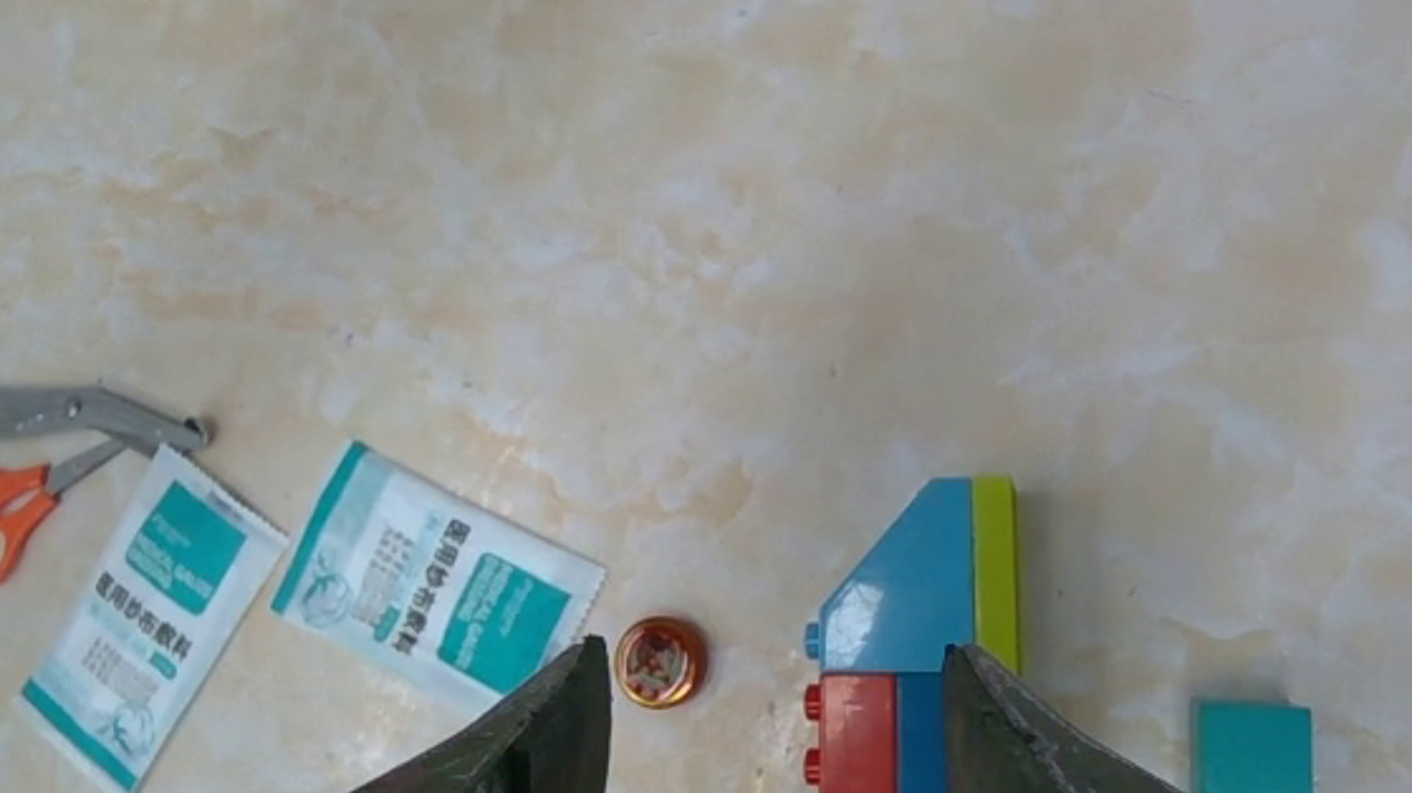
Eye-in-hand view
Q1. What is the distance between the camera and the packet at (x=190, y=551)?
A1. Approximately 35.4 cm.

